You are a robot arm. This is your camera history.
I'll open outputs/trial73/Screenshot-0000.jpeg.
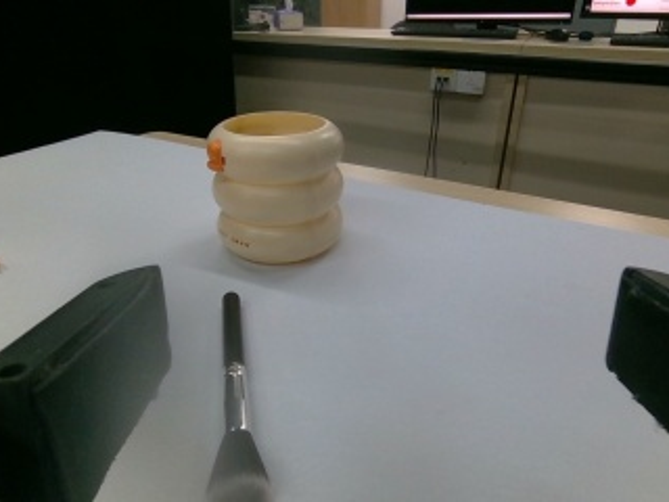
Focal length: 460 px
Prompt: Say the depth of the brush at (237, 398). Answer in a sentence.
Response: From the lens, the brush at (237, 398) is about 22.6 cm away.

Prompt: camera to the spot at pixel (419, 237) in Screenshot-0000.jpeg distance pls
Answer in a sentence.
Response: The distance from the camera to the spot at pixel (419, 237) in Screenshot-0000.jpeg is 39.3 cm.

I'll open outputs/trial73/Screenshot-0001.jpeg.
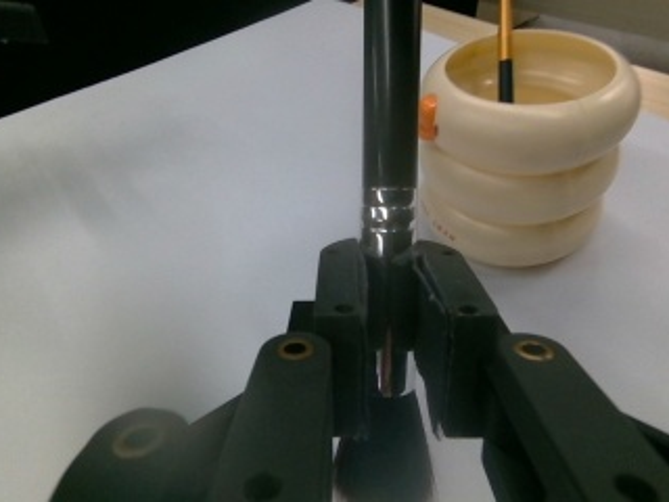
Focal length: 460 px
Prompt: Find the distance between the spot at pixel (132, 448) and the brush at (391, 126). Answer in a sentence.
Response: The straight-line distance between the spot at pixel (132, 448) and the brush at (391, 126) is 6.1 cm.

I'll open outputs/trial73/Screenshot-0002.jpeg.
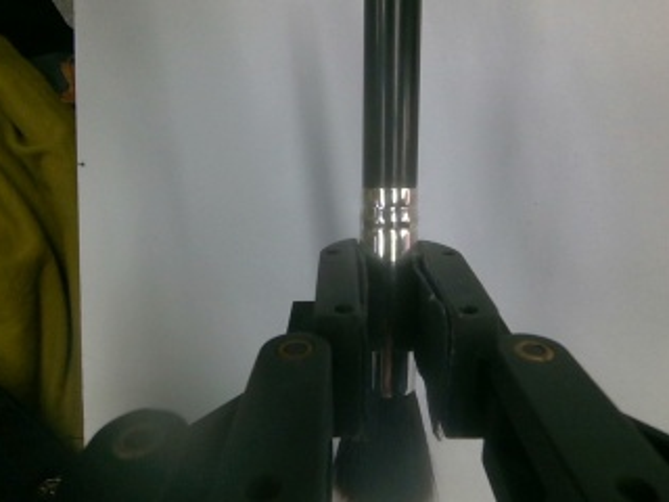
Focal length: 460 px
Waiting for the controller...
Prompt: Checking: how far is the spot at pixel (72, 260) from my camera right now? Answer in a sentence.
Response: Looking through the camera, the spot at pixel (72, 260) is about 26.6 cm away.

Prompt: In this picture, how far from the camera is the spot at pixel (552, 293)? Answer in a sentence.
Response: The range from the camera to the spot at pixel (552, 293) is 17.0 cm.

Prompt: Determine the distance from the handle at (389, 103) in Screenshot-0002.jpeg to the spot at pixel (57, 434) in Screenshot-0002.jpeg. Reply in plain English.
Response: Straight-line distance, the handle at (389, 103) in Screenshot-0002.jpeg to the spot at pixel (57, 434) in Screenshot-0002.jpeg: 26.4 cm.

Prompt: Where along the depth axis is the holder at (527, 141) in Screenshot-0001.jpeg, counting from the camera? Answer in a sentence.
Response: The depth of the holder at (527, 141) in Screenshot-0001.jpeg is 18.8 cm.

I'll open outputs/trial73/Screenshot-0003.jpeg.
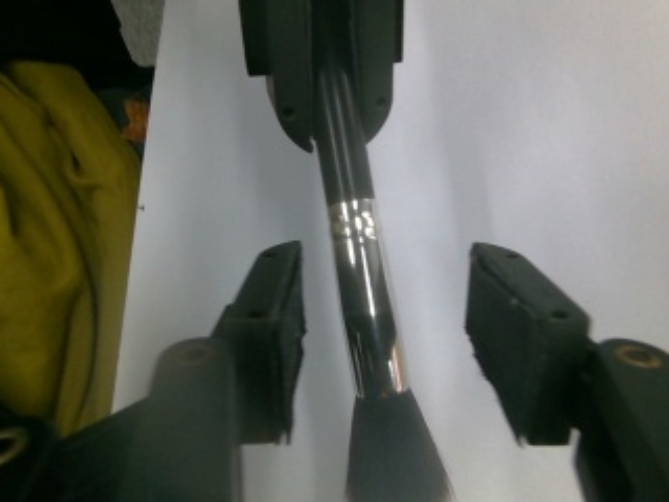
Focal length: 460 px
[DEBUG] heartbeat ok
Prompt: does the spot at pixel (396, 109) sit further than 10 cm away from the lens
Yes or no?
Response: yes

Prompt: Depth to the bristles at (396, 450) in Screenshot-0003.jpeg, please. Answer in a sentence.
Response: From where the picture was taken, the bristles at (396, 450) in Screenshot-0003.jpeg is about 8.7 cm away.

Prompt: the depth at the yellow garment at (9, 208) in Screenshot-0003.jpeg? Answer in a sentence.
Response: In camera coordinates, the yellow garment at (9, 208) in Screenshot-0003.jpeg has a depth of 25.3 cm.

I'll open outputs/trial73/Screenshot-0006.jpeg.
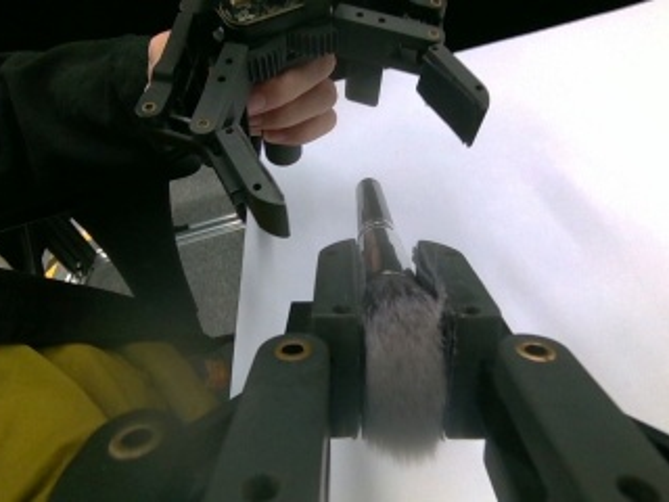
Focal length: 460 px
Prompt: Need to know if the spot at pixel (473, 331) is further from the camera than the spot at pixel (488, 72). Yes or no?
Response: no

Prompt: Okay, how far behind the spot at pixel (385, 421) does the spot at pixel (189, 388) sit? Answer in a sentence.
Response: With the spot at pixel (385, 421) set to zero depth, the spot at pixel (189, 388) sits at 30.8 cm.

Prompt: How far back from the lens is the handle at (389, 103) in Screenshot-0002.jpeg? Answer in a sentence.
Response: In camera coordinates, the handle at (389, 103) in Screenshot-0002.jpeg has a depth of 7.8 cm.

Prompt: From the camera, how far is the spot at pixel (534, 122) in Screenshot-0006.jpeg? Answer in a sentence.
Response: The camera is separated from the spot at pixel (534, 122) in Screenshot-0006.jpeg by 38.5 cm.

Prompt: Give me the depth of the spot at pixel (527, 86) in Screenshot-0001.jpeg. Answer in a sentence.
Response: From the look of it, the spot at pixel (527, 86) in Screenshot-0001.jpeg is 25.1 cm from the camera.

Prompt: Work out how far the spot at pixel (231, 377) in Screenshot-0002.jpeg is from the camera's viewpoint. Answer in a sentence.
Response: The image puts the spot at pixel (231, 377) in Screenshot-0002.jpeg at a depth of 17.6 cm.

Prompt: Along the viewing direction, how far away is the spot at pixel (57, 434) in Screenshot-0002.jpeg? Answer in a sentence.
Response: The range from the camera to the spot at pixel (57, 434) in Screenshot-0002.jpeg is 24.8 cm.

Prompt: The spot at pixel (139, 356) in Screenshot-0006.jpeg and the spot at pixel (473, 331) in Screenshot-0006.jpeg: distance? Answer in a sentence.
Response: From the spot at pixel (139, 356) in Screenshot-0006.jpeg to the spot at pixel (473, 331) in Screenshot-0006.jpeg it is 40.0 cm.

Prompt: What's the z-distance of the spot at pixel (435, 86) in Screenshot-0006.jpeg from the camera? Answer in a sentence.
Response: The image puts the spot at pixel (435, 86) in Screenshot-0006.jpeg at a depth of 19.2 cm.

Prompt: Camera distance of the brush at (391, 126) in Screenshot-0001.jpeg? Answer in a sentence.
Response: The brush at (391, 126) in Screenshot-0001.jpeg appears at a camera distance of 7.8 cm.

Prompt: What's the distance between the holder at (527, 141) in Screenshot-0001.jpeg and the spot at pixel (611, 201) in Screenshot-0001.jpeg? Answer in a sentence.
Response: The distance from the holder at (527, 141) in Screenshot-0001.jpeg to the spot at pixel (611, 201) in Screenshot-0001.jpeg is 12.9 cm.

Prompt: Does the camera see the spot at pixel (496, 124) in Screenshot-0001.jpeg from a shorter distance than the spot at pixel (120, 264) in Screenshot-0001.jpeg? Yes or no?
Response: yes

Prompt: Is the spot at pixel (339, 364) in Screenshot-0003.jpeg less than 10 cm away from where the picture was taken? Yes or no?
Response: no

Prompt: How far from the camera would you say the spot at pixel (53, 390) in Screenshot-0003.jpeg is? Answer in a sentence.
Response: The camera's distance to the spot at pixel (53, 390) in Screenshot-0003.jpeg comes out to 24.5 cm.

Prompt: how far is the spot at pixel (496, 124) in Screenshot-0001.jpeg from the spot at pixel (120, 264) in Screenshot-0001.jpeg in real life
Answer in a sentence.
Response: A string stretched from the spot at pixel (120, 264) in Screenshot-0001.jpeg to the spot at pixel (496, 124) in Screenshot-0001.jpeg would measure 24.9 cm.

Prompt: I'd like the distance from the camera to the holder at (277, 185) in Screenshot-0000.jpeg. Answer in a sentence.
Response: Seen from the camera, the holder at (277, 185) in Screenshot-0000.jpeg lies at a depth of 31.8 cm.

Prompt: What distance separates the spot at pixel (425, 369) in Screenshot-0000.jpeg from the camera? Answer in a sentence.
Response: The image puts the spot at pixel (425, 369) in Screenshot-0000.jpeg at a depth of 25.2 cm.

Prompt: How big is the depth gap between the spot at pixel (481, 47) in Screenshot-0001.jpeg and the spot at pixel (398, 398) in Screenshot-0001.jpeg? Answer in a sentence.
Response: With the spot at pixel (398, 398) in Screenshot-0001.jpeg set to zero depth, the spot at pixel (481, 47) in Screenshot-0001.jpeg sits at 14.9 cm.

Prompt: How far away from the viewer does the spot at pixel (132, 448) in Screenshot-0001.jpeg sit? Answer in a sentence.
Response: Looking through the camera, the spot at pixel (132, 448) in Screenshot-0001.jpeg is about 5.5 cm away.

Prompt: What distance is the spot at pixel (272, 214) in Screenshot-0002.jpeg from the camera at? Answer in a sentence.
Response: From where the picture was taken, the spot at pixel (272, 214) in Screenshot-0002.jpeg is about 18.4 cm away.

